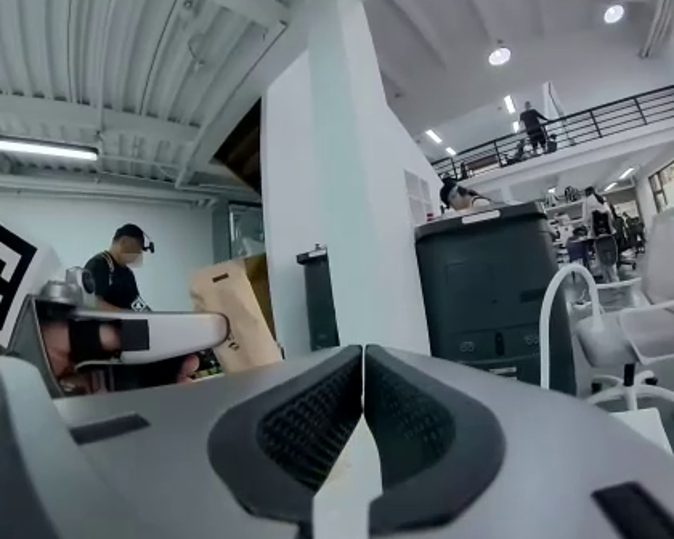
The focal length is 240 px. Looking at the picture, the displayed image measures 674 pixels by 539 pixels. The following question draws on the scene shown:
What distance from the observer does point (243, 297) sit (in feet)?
0.621

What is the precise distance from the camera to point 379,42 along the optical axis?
11.599 ft

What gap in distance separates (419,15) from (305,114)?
157.86 inches

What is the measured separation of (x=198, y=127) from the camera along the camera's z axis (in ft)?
7.058

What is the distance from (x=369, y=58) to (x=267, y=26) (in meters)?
0.821

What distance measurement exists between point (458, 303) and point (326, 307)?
0.668 m

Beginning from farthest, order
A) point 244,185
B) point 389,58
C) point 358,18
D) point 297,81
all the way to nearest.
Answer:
point 389,58
point 244,185
point 297,81
point 358,18

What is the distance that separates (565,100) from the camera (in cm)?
301.6

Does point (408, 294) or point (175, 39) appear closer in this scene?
point (408, 294)

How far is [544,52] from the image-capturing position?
2691 mm

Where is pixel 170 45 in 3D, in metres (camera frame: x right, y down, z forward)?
(-1.260, -1.508, 1.132)

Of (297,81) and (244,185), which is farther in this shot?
(244,185)

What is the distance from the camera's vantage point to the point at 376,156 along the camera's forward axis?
0.726m

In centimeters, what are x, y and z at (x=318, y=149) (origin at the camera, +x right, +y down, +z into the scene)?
(-7.2, -41.6, 78.8)

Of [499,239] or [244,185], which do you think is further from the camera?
[244,185]

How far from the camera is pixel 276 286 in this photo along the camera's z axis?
1479 millimetres

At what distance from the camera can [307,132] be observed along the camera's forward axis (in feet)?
5.443

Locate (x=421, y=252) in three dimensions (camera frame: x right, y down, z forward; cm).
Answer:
(31.1, -5.8, 86.2)

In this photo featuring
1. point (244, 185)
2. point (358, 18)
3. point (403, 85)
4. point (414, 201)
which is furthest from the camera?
point (403, 85)

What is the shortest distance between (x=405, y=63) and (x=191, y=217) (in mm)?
5294

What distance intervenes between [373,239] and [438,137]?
19.880 ft

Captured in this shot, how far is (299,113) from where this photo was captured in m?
1.632

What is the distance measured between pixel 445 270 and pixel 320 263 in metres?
0.660
